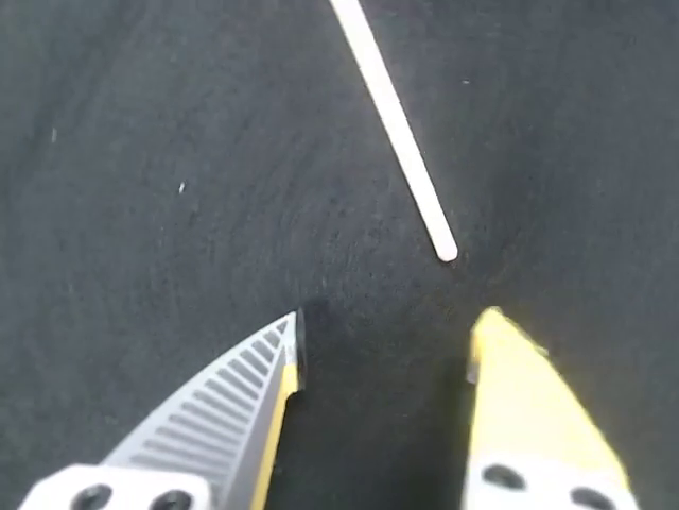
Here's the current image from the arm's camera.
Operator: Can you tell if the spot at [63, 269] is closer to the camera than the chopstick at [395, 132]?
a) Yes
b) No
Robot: a
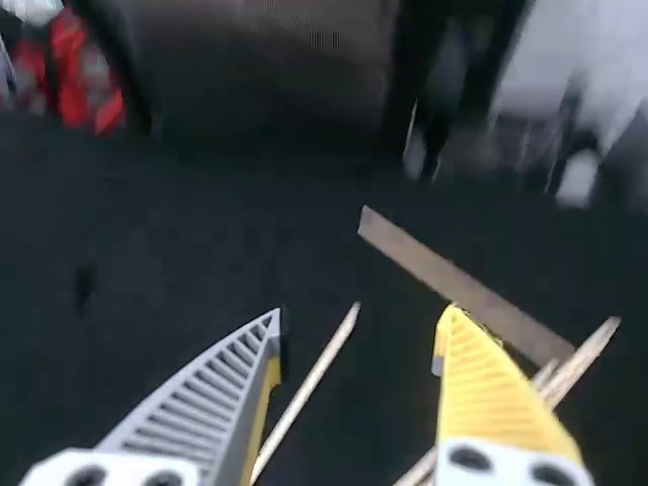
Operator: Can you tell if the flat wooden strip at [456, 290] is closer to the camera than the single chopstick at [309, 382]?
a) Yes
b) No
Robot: b
